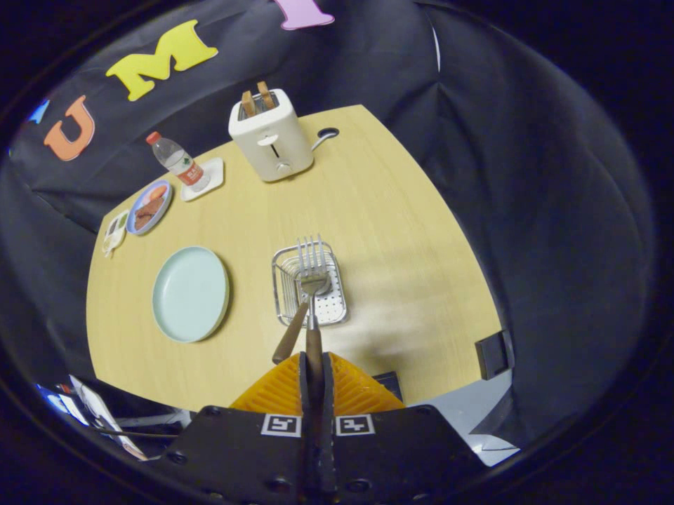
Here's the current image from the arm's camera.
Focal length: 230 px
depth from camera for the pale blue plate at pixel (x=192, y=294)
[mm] about 359 millimeters
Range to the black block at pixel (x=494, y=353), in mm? about 225 millimeters
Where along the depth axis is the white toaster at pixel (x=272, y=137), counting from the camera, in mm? about 323 millimeters
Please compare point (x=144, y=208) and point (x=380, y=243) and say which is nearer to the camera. point (x=380, y=243)
